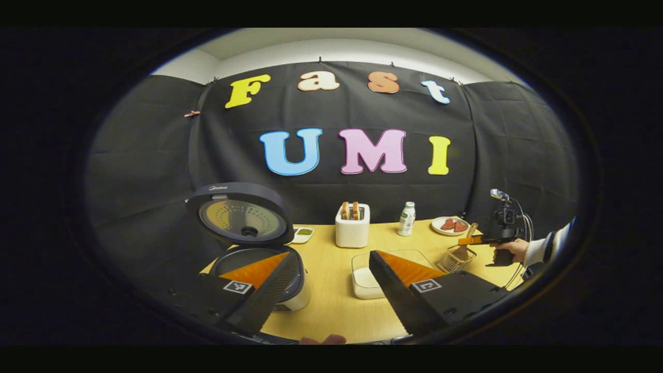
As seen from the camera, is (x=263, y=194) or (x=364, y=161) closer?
(x=263, y=194)

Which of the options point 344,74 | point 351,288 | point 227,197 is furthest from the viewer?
point 344,74

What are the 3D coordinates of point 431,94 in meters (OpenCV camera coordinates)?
(0.581, -0.635, 0.668)

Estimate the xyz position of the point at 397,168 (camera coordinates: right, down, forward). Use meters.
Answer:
(0.355, -0.135, 0.823)

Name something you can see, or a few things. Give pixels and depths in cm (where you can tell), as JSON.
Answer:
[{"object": "small dish", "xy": [302, 234], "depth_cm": 77.5}, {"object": "rice cooker", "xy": [243, 219], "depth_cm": 34.5}, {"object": "holder", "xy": [456, 257]}]

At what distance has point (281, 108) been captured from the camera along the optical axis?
752 mm

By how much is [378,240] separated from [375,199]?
0.28 meters

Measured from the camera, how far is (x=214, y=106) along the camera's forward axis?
72.7cm

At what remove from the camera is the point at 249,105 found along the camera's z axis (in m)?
0.74

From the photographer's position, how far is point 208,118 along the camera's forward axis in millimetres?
748

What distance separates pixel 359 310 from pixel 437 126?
99.9 cm

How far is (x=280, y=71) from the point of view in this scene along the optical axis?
672 mm

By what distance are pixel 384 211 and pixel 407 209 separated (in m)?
0.23

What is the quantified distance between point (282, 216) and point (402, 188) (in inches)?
27.69

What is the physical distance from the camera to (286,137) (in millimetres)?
802

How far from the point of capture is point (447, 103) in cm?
66.5

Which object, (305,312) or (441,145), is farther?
(441,145)

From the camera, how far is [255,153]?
0.83 meters
